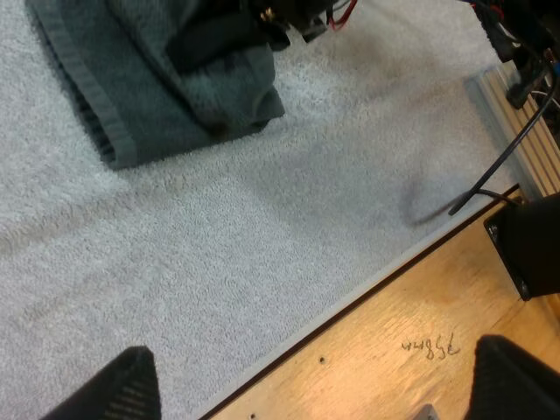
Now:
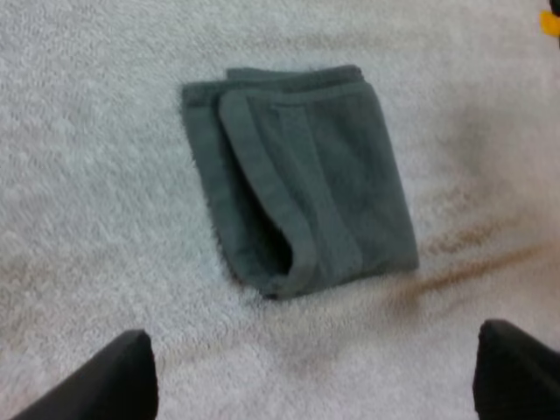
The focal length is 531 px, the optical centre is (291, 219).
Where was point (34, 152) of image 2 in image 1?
out of view
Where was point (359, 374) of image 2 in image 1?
[238, 231]
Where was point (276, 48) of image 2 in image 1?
out of view
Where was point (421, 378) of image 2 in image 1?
[313, 227]
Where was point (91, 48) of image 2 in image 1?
out of view
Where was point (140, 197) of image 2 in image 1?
out of view
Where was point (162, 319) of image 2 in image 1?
out of view
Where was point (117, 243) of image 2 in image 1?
out of view
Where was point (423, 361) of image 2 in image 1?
[313, 212]
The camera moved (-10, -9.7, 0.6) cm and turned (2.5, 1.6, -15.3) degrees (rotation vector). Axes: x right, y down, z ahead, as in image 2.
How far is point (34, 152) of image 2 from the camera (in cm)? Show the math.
Same point in image 1: out of view, so can't triangulate
Depth ~ 27.0 cm
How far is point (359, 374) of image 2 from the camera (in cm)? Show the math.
Same point in image 1: (238, 231)
Lens distortion: small
Without the rotation = (238, 231) rotated by (-2.5, -1.6, 15.3) degrees = (219, 238)
Shift in x = 219 - 359 = -140 px
Pixels from centre = 219 - 291 = -72 px
Depth = (focal length * move right - pixels from centre * move ahead) / shift = (531 * (-10) - (-72) * 0.6) / (-140) = (-5310 - (-43.2)) / (-140) = -5266.8 / (-140) = 37.6 cm
